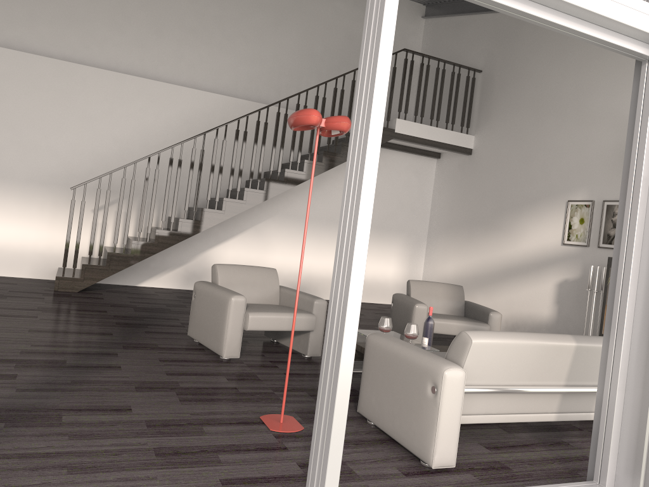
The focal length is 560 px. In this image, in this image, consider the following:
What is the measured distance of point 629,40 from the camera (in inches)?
104

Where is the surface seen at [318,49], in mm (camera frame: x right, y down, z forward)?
(-110, -3152, 10260)

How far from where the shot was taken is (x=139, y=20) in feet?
29.6

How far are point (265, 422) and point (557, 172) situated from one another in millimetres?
5868

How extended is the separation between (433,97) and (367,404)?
6525 millimetres

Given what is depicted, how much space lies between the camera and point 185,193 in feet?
27.6

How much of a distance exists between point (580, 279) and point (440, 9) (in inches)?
238

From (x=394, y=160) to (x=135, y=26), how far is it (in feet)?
15.7

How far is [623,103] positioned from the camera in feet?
22.1

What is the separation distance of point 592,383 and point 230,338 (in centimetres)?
260

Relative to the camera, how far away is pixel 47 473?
2.31 metres

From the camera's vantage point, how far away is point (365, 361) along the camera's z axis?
3483 mm

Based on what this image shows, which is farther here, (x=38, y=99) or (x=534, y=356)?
(x=38, y=99)

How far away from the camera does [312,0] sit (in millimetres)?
10181

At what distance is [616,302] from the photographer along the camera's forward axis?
2763mm

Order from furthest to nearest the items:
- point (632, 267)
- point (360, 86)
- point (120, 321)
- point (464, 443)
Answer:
point (120, 321), point (464, 443), point (632, 267), point (360, 86)

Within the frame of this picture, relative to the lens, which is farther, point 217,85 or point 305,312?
point 217,85

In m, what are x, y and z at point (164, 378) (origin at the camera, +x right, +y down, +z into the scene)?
(-1.09, 1.07, 3.83)

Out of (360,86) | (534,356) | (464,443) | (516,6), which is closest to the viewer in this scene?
(360,86)

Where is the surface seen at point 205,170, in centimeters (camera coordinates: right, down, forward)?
(-180, -77, 852)

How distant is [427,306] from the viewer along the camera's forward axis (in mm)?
5602

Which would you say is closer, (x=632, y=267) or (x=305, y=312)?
(x=632, y=267)

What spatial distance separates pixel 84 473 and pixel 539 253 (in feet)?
21.8
